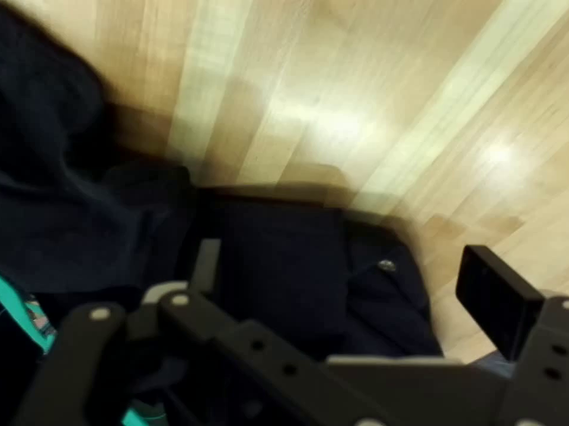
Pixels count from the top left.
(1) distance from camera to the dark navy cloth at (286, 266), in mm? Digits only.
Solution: 307
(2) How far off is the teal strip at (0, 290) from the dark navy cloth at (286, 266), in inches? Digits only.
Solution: 9.1
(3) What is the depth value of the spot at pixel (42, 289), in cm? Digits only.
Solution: 30.1
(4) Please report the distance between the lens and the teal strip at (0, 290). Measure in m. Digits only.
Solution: 0.336
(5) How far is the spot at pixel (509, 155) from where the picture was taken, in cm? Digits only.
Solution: 27.1
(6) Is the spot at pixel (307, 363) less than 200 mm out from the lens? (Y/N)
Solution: Y.
